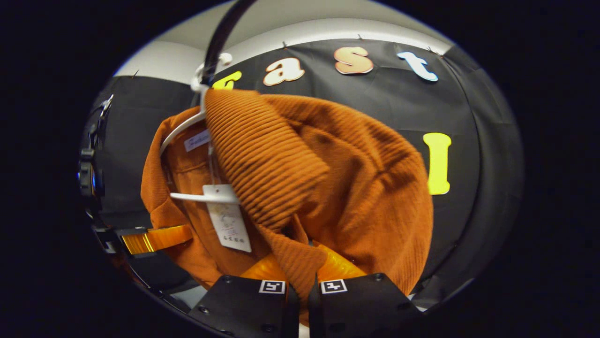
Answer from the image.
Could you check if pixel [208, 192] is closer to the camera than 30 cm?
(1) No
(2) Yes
2
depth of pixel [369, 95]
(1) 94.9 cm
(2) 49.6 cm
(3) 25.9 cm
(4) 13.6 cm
2
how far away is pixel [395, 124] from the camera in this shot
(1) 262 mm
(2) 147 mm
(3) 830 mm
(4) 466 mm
4
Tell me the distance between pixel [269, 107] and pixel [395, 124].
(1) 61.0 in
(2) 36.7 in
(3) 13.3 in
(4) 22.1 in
4
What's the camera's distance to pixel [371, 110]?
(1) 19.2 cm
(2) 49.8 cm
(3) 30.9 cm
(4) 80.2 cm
2
